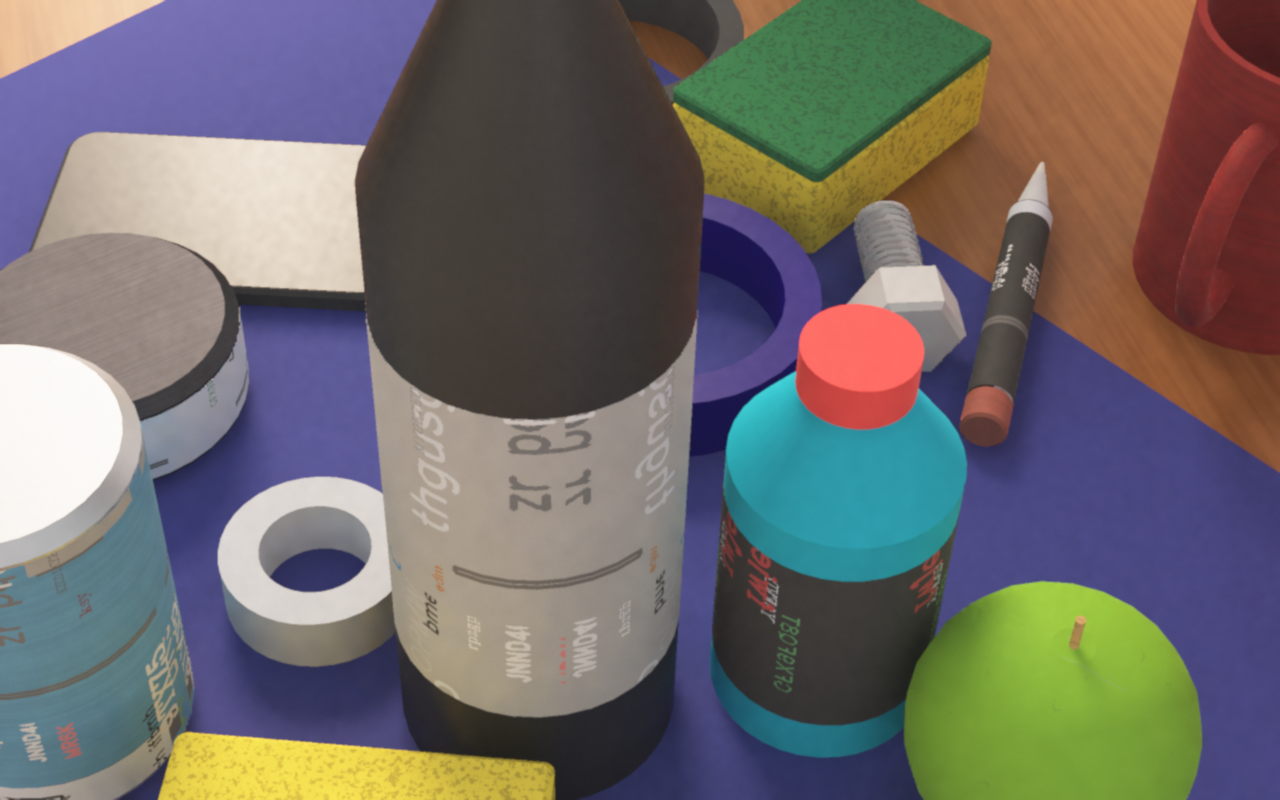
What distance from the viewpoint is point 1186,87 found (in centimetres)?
66.9

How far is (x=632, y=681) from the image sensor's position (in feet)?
1.811

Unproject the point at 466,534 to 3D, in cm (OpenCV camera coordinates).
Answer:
(-4.0, 3.1, 50.0)

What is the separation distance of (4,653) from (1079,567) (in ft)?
1.010

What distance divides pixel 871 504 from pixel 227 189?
30.4cm

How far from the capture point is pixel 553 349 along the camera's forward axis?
17.83 inches

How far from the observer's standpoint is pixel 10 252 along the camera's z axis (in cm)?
72.1

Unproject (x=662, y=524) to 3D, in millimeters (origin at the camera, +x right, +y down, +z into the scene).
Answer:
(5, 30, 518)

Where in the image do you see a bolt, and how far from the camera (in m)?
(905, 280), 0.676 m

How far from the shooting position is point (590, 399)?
467 millimetres

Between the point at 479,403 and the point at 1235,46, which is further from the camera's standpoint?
the point at 1235,46

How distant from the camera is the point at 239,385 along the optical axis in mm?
661

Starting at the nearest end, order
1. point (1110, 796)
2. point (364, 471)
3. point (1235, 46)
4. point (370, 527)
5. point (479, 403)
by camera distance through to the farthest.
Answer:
point (479, 403) < point (1110, 796) < point (370, 527) < point (364, 471) < point (1235, 46)

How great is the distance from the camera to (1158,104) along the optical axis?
0.794 metres

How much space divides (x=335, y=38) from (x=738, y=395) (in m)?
0.251

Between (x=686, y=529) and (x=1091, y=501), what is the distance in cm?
12.4

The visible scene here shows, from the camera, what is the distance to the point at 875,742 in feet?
1.934

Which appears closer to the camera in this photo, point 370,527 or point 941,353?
point 370,527

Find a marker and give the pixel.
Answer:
(1008, 317)
